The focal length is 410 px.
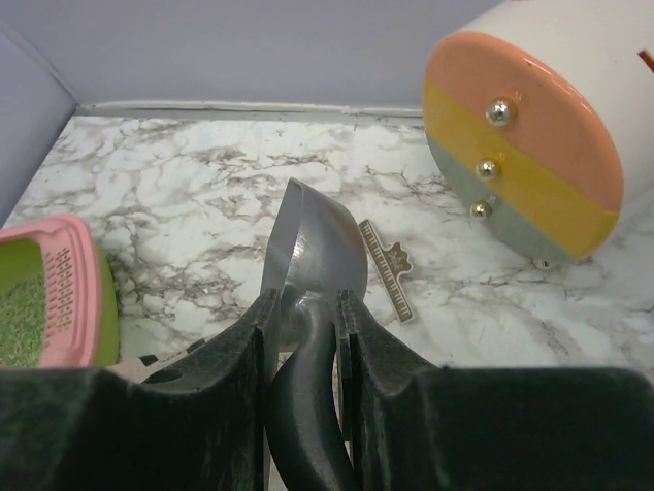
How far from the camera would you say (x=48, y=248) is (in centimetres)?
54.9

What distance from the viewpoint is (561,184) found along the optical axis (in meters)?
0.326

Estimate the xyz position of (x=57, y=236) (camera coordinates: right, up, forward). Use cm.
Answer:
(-36.8, 1.2, 54.8)

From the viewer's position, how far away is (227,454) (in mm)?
65

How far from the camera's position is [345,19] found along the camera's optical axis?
522mm

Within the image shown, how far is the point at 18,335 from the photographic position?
59.7 centimetres

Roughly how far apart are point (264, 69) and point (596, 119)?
19.89 inches

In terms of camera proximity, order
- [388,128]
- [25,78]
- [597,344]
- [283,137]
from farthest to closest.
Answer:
[25,78] → [283,137] → [388,128] → [597,344]

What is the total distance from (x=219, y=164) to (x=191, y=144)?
0.081 meters

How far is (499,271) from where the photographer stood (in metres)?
0.479

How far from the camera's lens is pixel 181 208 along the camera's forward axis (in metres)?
0.644

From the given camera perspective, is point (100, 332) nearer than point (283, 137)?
Yes

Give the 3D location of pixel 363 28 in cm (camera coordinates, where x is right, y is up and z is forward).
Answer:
(4.8, 28.4, 52.8)

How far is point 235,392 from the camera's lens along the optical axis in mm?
70

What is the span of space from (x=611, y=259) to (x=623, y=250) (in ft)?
0.061

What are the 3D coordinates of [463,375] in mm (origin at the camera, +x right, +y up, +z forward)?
(11, -11, 34)

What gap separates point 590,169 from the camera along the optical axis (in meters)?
0.292

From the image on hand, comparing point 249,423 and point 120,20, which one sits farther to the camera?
point 120,20

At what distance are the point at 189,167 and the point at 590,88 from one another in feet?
1.897

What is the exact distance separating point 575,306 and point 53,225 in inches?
26.19

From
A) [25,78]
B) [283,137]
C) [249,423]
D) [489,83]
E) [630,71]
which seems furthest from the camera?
[25,78]

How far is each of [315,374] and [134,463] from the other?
6.9 centimetres

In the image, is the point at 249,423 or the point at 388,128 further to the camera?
the point at 388,128
